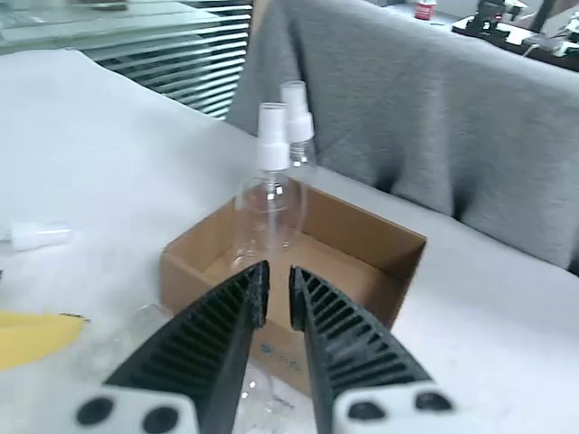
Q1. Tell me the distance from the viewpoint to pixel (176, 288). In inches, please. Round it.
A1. Around 11 in.

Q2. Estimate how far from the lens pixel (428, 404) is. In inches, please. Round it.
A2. Depth: 3 in.

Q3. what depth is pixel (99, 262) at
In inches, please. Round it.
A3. Its depth is about 13 in.

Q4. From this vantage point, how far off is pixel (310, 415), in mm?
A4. I'd say 257 mm.

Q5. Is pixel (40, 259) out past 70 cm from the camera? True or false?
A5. False.

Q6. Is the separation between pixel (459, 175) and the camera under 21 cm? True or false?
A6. False.

